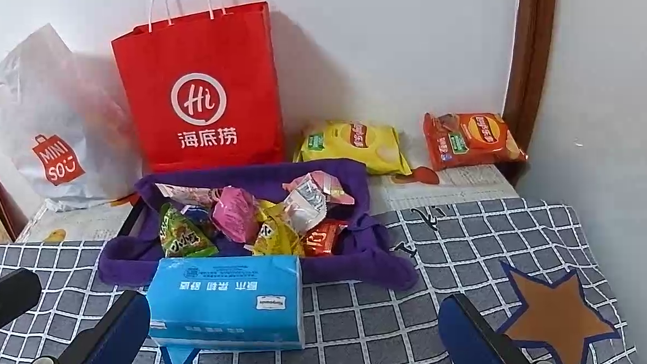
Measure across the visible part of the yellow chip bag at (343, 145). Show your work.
Real size: about 16.5 cm
Opposite edges: (302, 141), (400, 152)
Size in the image = sqrt((400 - 302)^2 + (152 - 141)^2) = 99 px
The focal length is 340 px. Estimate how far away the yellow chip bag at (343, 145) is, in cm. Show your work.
Depth = focal length * real size / size in the image = 340 * 16.5 / 99 = 56.7 cm
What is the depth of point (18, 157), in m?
0.47
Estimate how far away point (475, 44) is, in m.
0.52
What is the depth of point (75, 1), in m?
0.43
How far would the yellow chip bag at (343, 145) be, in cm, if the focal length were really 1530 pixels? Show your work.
Depth = focal length * real size / size in the image = 1530 * 16.5 / 99 = 255.0 cm
